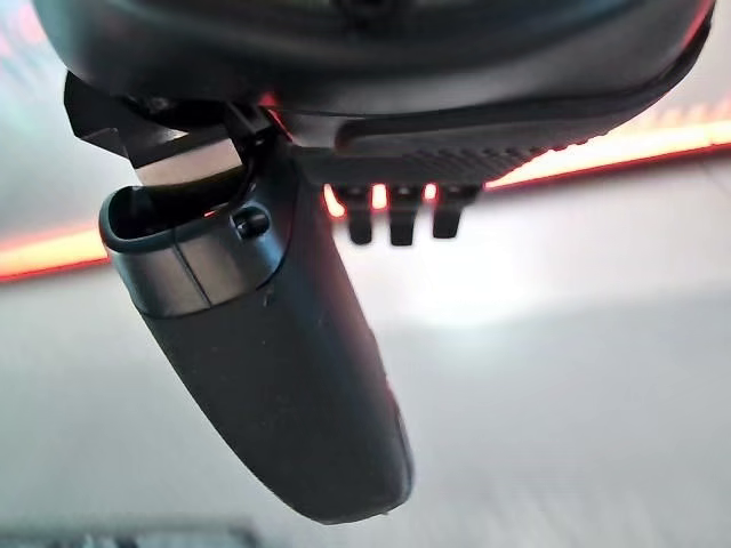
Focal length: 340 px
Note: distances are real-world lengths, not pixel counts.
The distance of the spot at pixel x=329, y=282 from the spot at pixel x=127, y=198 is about 38 millimetres.
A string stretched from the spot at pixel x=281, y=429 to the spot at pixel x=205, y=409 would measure 15 millimetres.
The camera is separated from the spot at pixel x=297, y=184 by 62 millimetres.
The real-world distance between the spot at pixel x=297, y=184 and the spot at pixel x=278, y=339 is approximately 28 millimetres.
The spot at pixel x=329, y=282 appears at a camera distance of 66 millimetres.
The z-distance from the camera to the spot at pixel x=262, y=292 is 57 millimetres.
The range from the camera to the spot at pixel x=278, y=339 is 61 millimetres.
